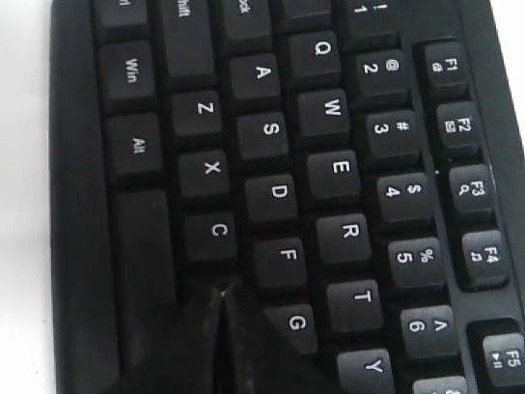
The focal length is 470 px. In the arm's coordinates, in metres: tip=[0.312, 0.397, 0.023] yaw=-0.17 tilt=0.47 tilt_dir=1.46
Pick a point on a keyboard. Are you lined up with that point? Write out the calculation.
Keyboard: pixel (317, 154)
Spot straight below the gripper: (221, 338)
Offset right in the image ≈ 0.027 m
Offset up in the image ≈ 0.053 m
Image right, in the arm's axes = (cos(yaw), sin(yaw)) = (cos(-0.17), sin(-0.17)) = (0.986, -0.169)
Image up, in the arm's axes = (-sin(yaw), cos(yaw)) = (0.169, 0.986)
Move = offset right × image right + offset up × image up = 0.027 × (0.986, -0.169) + 0.053 × (0.169, 0.986) = (0.036, 0.048) m
Target = tip + move = (0.312, 0.397) + (0.036, 0.048) = (0.348, 0.445) m
Distance to move = √(0.036² + 0.048²) = 0.060 m
Lined up (within 0.02 m)? 0.060 ≥ 0.02, so no
